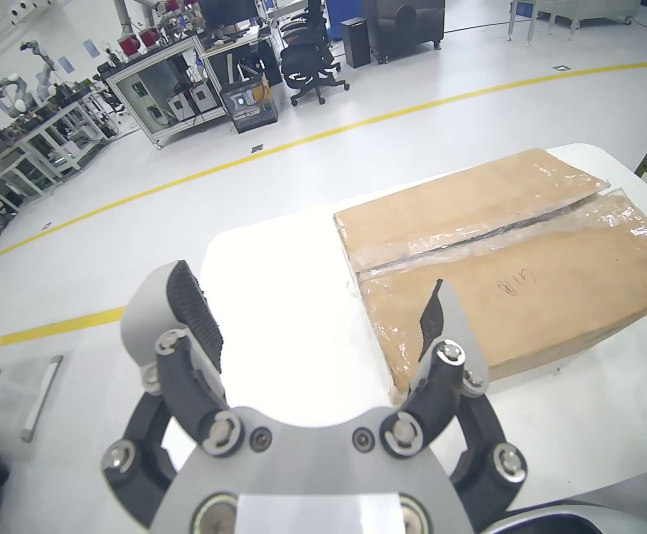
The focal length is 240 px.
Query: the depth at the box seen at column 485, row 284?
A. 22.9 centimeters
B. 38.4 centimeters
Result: A
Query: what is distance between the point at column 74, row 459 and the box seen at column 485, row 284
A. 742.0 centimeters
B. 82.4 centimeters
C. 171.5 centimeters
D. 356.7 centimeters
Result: C
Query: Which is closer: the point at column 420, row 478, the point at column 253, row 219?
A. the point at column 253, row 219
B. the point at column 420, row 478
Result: B
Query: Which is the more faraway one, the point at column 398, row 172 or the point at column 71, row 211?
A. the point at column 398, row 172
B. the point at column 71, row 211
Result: B
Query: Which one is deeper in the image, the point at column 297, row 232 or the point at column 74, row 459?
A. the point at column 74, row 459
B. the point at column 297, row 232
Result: A
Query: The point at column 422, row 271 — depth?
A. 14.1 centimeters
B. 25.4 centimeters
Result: B
